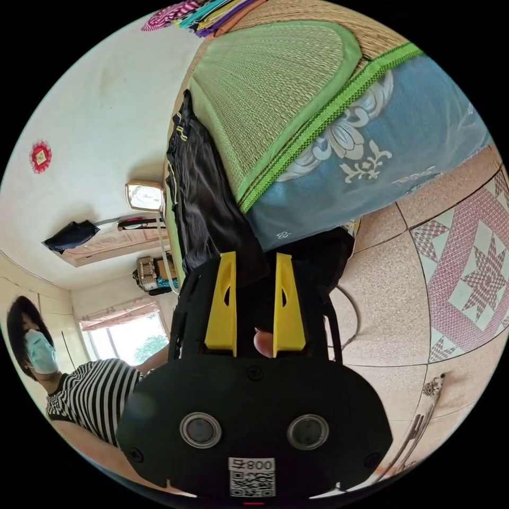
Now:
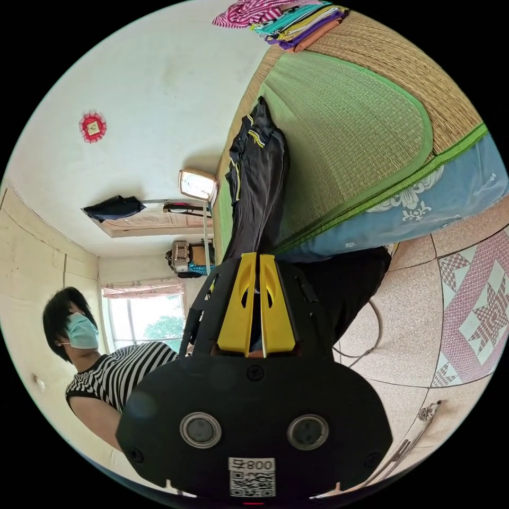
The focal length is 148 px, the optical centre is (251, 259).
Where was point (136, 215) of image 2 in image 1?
[93, 239]
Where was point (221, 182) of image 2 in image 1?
[166, 189]
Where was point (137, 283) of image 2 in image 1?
[111, 310]
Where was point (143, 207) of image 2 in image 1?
[97, 229]
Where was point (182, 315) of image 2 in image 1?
[164, 333]
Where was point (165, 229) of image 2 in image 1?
[125, 249]
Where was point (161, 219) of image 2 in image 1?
[118, 239]
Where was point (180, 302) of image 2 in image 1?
[158, 320]
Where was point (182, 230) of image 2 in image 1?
[142, 246]
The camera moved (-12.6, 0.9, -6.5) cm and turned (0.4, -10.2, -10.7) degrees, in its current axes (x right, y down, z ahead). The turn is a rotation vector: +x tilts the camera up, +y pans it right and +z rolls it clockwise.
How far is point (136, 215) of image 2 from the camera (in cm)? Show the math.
Same point in image 1: (93, 239)
Lens distortion: too large to triangulate
Depth by eye ≈ 183.7 cm
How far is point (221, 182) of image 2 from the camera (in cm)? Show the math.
Same point in image 1: (166, 189)
Lens distortion: too large to triangulate
Depth by eye ≈ 126.1 cm
